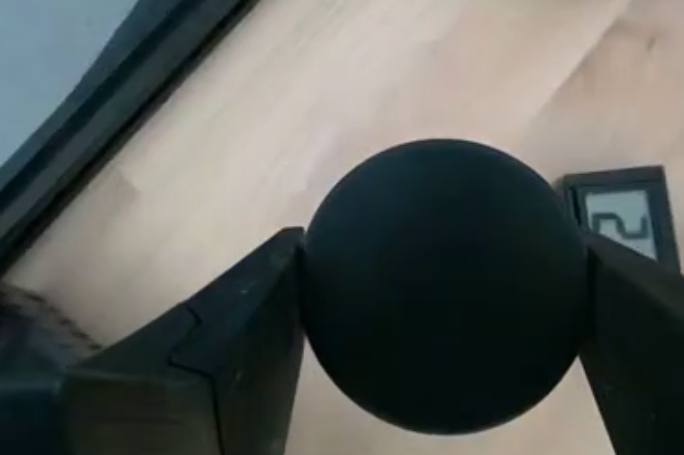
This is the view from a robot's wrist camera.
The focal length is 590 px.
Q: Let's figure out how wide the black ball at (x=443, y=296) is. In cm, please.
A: 4.2 centimetres
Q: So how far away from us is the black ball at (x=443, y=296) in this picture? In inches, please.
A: 3.3 inches
